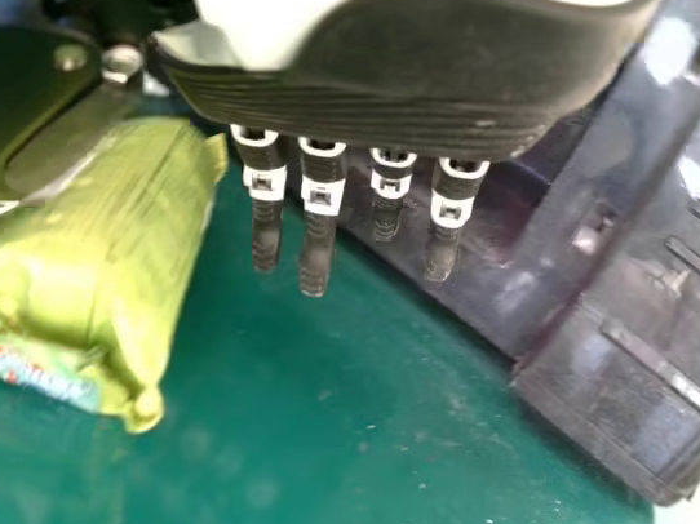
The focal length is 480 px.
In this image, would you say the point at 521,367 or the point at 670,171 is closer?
the point at 670,171

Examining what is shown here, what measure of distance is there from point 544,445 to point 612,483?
4.6 cm

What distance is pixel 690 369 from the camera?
0.16 m

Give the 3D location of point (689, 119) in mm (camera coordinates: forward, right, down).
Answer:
(168, 143, -61)

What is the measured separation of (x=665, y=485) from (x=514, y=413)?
79mm

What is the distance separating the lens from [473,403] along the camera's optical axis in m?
0.20

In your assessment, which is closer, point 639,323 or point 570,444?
point 639,323

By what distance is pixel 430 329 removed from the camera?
0.24 meters

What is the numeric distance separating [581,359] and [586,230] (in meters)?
0.06

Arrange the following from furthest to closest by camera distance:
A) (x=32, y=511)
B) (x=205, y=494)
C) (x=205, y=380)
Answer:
(x=205, y=380), (x=205, y=494), (x=32, y=511)

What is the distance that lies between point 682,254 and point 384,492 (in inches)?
5.58

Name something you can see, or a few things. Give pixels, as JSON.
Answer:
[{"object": "packet", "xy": [94, 263]}]

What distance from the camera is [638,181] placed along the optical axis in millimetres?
187

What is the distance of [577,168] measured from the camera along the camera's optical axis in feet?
0.66

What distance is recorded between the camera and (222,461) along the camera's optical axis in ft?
0.41

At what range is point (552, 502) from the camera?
17.0cm

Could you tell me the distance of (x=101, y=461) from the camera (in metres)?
0.11

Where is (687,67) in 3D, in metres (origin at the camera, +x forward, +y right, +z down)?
(0.168, 0.146, -0.085)
